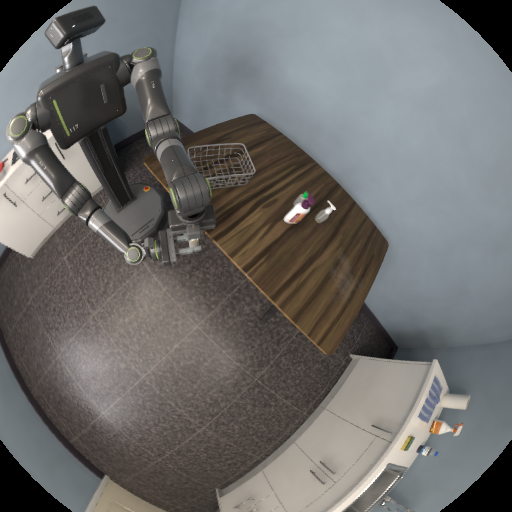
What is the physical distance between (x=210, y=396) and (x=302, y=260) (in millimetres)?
1188

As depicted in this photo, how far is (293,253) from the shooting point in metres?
0.76

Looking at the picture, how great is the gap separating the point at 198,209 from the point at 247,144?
0.72m

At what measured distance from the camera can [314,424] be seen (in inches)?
40.74

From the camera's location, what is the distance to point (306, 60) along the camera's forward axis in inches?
22.91

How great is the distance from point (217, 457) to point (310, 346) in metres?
1.29

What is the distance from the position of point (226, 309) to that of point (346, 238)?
3.100 ft

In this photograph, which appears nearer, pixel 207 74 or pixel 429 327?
pixel 207 74

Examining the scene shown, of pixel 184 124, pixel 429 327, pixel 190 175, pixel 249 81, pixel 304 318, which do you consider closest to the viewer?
pixel 190 175

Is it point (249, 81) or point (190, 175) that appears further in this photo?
point (249, 81)

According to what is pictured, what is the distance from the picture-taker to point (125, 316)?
110.8 centimetres

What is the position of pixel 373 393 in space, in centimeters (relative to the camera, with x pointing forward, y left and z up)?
(91.2, -83.4, -97.6)

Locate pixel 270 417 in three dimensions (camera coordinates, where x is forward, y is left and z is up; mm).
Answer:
(1141, -117, -1305)

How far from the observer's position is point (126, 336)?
3.496 ft

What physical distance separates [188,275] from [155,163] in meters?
0.84

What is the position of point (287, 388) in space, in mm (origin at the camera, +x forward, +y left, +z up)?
(1258, -254, -1068)

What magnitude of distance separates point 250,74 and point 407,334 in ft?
8.31

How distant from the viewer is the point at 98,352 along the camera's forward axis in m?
0.95

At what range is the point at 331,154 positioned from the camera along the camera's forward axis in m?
0.94

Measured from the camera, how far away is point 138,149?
152.8 centimetres

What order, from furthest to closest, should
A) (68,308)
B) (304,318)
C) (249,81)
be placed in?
1. (68,308)
2. (249,81)
3. (304,318)

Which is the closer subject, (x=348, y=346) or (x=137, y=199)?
(x=137, y=199)

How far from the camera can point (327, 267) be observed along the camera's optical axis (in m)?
0.79
